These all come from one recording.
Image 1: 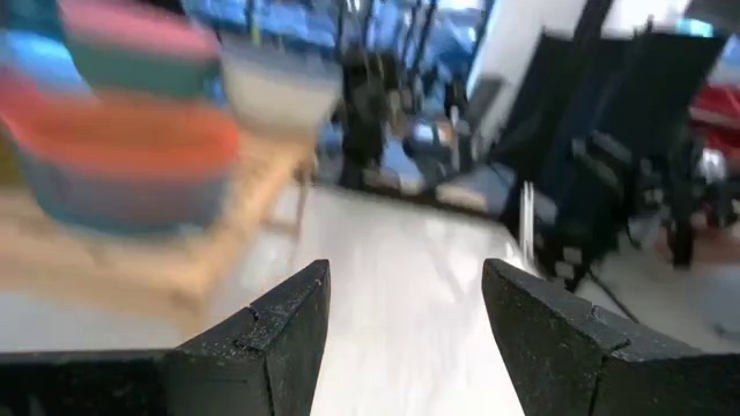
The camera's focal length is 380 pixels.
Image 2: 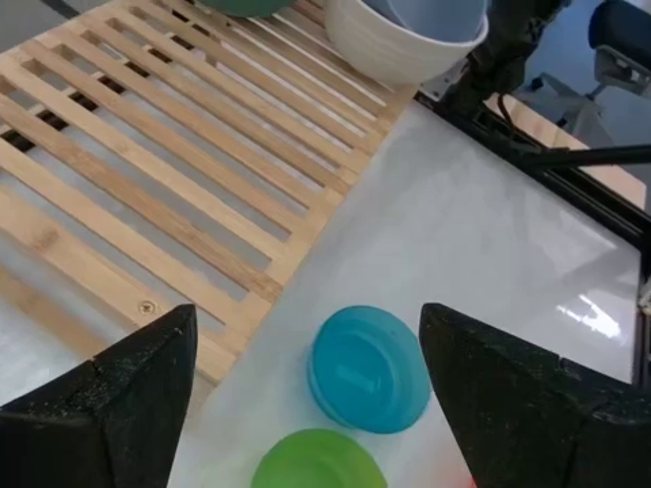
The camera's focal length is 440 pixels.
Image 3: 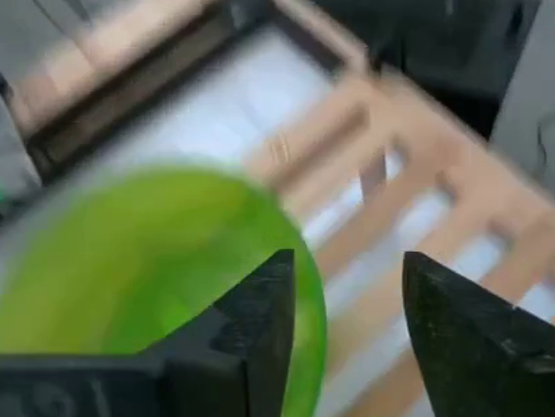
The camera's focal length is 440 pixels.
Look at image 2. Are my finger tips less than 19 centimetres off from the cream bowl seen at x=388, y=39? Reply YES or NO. NO
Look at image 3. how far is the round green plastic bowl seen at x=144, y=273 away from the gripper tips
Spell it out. Eight centimetres
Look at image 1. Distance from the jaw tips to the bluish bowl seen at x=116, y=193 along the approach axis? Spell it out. Ten centimetres
